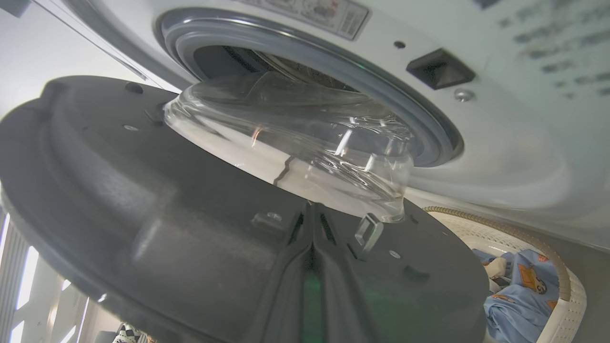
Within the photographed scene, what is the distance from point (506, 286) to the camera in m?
0.345

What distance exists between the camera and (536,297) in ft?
0.973

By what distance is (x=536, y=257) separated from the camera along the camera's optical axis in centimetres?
34.2

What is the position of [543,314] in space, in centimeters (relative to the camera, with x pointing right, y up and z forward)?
(30.0, -18.3, 28.2)

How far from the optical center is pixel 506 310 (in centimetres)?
31.7

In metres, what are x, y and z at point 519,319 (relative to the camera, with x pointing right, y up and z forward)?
(0.284, -0.200, 0.301)

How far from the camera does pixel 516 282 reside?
0.332 m

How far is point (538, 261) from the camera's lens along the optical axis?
33.7 centimetres

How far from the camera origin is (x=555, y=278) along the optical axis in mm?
306

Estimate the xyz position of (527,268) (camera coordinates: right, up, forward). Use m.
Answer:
(0.329, -0.147, 0.340)

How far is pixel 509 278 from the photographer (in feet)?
1.147

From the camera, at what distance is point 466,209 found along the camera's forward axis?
0.378m
